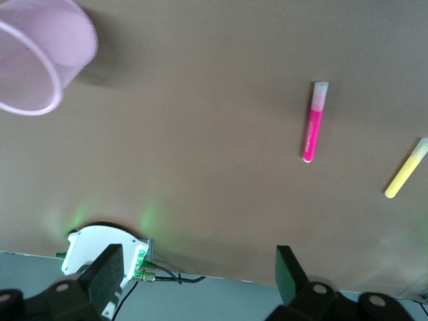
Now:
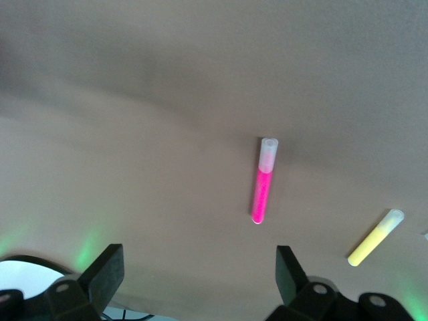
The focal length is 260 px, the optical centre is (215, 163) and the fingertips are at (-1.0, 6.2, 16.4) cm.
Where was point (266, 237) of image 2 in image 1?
[314, 176]
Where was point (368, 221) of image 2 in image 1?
[402, 152]
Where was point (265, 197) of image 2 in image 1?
[316, 135]
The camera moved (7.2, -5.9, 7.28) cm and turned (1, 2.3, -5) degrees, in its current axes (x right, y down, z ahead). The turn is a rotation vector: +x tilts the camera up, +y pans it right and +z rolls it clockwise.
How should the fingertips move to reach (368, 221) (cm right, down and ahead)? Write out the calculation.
Match in image 1: (402, 152)
Lens distortion: small
With the camera's turn undone = (402, 152) rotated by (-1, -2.3, 5) degrees = (387, 172)
Shift in y = 172 - 221 = -49 px
Pixels from centre = 172 - 163 = 9 px
Depth = (focal length * move down - pixels from centre * move ahead) / shift = (260 * (-5.9) - 9 * 7.28) / (-49) = (-1534 - 65.52) / (-49) = -1599.52 / (-49) = 32.6 cm
Right of the camera: about 19.3 cm
Down from the camera: about 7.4 cm
From the fingertips = (right, down, depth) - fingertips = (19.3, 7.4, 32.6) - (-1.0, 6.2, 16.4) = (20.3, 1.2, 16.2) cm
Between the fingers? no
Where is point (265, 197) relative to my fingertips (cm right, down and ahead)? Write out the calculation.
Match in image 1: (316, 135)
Lens distortion: small
With the camera's turn undone = (316, 135) rotated by (-1, -2.3, 5) degrees = (306, 148)
Shift in y = 148 - 197 = -49 px
Pixels from centre = 148 - 163 = -15 px
Depth = (focal length * move down - pixels from centre * move ahead) / shift = (260 * (-5.9) - (-15) * 7.28) / (-49) = (-1534 - (-109.2)) / (-49) = -1424.8 / (-49) = 29.1 cm
Right of the camera = (x - centre x) * depth / focal length = (265 - 215) * 29.1 / 260 = 5.6 cm
Down from the camera = (y - centre y) * depth / focal length = (197 - 163) * 29.1 / 260 = 3.8 cm
From the fingertips = (right, down, depth) - fingertips = (5.6, 3.8, 29.1) - (-1.0, 6.2, 16.4) = (6.6, -2.4, 12.7) cm
Between the fingers? no
